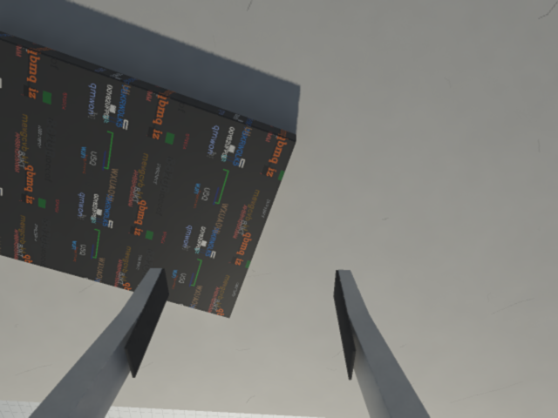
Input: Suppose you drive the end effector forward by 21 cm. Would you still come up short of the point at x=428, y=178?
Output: No.
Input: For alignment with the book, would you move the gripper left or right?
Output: left
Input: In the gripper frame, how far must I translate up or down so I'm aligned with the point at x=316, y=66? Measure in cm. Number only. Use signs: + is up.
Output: 5.2
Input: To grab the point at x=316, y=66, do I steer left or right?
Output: right
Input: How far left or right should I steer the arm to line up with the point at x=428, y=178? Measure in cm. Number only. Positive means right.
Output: 11.7
